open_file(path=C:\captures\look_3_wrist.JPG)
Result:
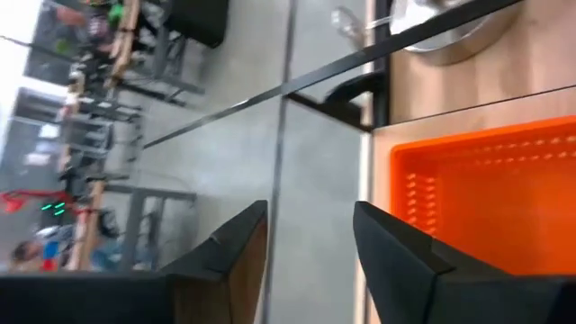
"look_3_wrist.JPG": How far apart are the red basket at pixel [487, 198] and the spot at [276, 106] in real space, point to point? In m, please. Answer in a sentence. The estimated distance from the spot at [276, 106] to the red basket at pixel [487, 198] is 1.81 m.
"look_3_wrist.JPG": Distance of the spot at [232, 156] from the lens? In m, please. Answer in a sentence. Looking through the camera, the spot at [232, 156] is about 2.34 m away.
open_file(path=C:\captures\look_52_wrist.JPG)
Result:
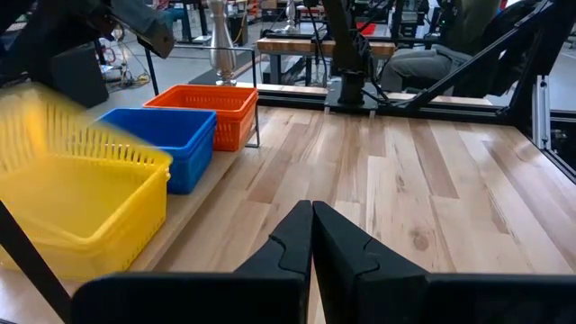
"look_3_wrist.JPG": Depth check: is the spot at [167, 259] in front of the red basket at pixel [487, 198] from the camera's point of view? Nope
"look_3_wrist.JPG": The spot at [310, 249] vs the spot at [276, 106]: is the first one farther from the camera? Nope
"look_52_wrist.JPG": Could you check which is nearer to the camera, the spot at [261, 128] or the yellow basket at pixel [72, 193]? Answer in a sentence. Of the spot at [261, 128] and the yellow basket at pixel [72, 193], the lower depth value goes to the yellow basket at pixel [72, 193].
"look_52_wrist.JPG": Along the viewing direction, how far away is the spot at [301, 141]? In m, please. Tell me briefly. The scene depth at the spot at [301, 141] is 0.59 m.
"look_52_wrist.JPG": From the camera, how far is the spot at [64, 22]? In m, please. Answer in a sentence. Seen from the camera, the spot at [64, 22] lies at a depth of 0.22 m.
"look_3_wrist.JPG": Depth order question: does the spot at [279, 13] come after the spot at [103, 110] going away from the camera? Nope
